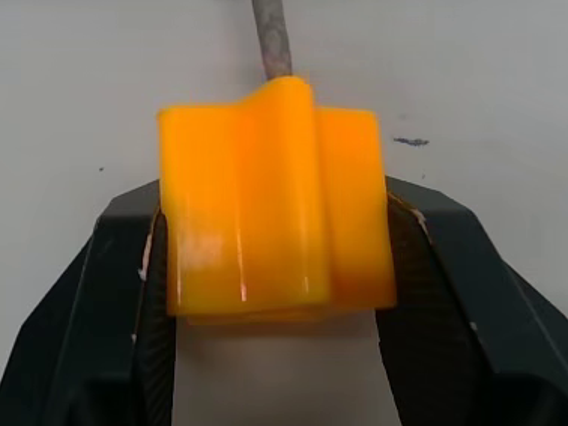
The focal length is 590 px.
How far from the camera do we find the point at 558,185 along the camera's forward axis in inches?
4.38

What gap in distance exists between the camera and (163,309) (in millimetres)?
75

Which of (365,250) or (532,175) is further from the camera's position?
(532,175)

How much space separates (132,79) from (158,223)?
43mm

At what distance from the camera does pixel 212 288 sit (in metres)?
0.079

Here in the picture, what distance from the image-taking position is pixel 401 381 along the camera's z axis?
82 millimetres

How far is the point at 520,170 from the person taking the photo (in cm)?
11.1

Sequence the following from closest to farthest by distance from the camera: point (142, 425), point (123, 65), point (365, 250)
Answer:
point (142, 425) → point (365, 250) → point (123, 65)

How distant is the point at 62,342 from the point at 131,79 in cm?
6.1

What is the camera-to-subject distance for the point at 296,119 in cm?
8.0

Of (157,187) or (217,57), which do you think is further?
(217,57)

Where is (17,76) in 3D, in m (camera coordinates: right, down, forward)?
(-0.051, -0.026, 0.106)

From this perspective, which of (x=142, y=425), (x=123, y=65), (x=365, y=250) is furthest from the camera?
(x=123, y=65)

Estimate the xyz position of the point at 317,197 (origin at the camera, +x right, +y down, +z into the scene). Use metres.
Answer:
(0.004, -0.002, 0.079)

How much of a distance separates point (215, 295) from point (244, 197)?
1.4cm

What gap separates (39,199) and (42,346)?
0.045 m

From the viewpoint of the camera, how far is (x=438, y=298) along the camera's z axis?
7.1 centimetres

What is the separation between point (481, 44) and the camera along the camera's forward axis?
11.9cm

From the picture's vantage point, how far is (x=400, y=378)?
0.271 ft

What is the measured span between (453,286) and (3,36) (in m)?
0.094

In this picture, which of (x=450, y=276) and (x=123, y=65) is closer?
(x=450, y=276)

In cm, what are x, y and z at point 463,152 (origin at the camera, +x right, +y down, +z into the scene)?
(3.2, -1.1, 11.1)

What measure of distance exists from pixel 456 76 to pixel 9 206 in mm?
87
